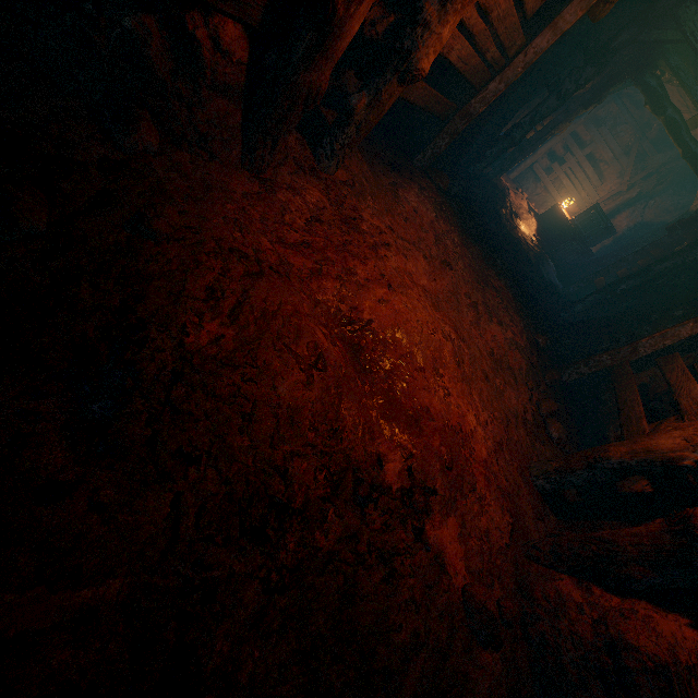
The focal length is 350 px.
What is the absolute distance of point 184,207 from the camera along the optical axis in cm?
216

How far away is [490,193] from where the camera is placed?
9.75 m

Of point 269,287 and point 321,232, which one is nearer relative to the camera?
point 269,287

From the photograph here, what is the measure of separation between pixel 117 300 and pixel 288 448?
1.11m

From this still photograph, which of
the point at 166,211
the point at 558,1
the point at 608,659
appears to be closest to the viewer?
the point at 166,211

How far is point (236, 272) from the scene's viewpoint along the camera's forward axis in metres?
2.12

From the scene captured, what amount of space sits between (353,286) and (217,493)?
1.94 m

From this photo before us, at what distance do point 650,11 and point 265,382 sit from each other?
30.7ft

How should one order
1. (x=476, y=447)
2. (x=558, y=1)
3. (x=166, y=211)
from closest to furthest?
(x=166, y=211) → (x=476, y=447) → (x=558, y=1)

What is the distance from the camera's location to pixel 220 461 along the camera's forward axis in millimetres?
1680

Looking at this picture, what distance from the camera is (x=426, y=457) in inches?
98.8

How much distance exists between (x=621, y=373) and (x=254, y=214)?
5.22 m

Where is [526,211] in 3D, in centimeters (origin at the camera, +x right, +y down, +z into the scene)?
(642, -500, 1264)

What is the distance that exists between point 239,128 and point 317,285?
4.24 ft

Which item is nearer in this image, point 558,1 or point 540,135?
point 558,1

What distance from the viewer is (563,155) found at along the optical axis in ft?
47.7

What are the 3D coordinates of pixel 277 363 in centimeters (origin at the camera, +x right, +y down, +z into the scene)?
(-41, 8, 199)

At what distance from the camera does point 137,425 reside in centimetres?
151

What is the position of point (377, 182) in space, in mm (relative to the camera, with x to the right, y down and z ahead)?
(387, -2225, 4668)

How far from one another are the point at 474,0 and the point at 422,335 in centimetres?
260

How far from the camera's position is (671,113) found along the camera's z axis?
8.30 m

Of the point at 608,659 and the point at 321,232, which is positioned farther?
the point at 321,232

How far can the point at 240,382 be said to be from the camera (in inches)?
72.5
